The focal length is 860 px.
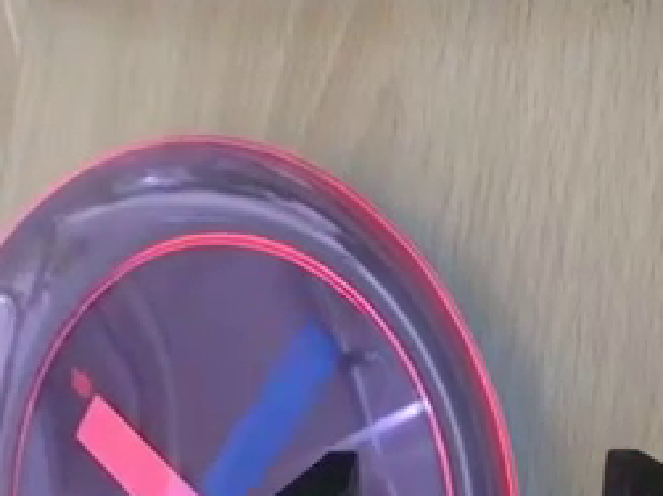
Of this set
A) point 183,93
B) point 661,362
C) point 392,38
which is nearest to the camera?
point 661,362

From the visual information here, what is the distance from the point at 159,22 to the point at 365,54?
0.193 ft

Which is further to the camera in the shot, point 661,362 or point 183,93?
point 183,93

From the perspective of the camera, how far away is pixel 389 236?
0.150 meters

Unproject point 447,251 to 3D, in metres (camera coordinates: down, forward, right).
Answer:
(0.001, 0.159, 0.022)

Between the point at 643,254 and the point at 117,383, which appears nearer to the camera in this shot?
the point at 643,254

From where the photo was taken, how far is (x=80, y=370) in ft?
0.634

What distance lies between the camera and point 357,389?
0.154 metres

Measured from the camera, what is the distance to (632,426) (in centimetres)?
13.6

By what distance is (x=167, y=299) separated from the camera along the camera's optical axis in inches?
7.18

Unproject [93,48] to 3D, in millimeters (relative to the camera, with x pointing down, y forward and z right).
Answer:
(-48, 220, -57)

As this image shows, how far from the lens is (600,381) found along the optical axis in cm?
14.0

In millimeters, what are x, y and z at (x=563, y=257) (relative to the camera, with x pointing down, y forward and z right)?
(2, 147, 41)

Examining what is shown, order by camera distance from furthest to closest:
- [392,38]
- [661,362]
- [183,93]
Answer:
[183,93], [392,38], [661,362]

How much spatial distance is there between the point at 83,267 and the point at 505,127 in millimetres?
97

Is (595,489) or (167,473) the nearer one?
(595,489)

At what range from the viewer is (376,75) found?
174mm

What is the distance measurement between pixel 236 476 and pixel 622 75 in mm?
104

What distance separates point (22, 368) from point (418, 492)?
0.337 feet

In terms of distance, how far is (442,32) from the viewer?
167 millimetres

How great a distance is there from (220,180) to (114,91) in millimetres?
54

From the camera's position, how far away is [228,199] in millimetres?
173

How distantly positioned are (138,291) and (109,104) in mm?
52
